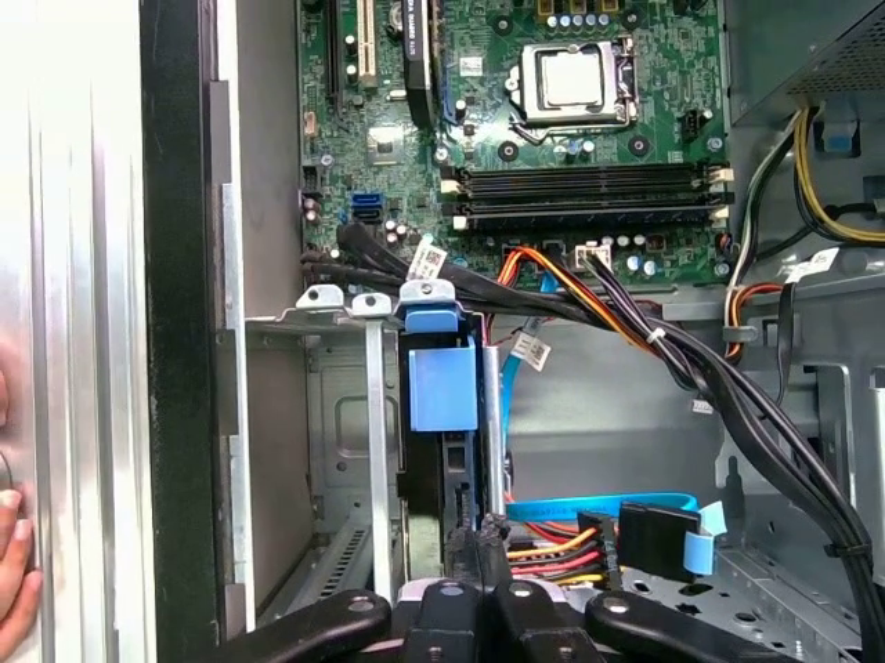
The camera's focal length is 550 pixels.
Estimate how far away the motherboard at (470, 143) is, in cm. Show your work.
True span ≈ 24.5 cm
Endpoints: (302, 143), (726, 143)
Span in the image = 726 − 302 = 424 px
Distance = focal length × true span ÷ span in the image = 550 × 24.5 ÷ 424 = 31.8 cm
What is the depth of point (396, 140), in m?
0.317
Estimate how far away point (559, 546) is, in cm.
17.7
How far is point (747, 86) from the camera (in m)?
0.305
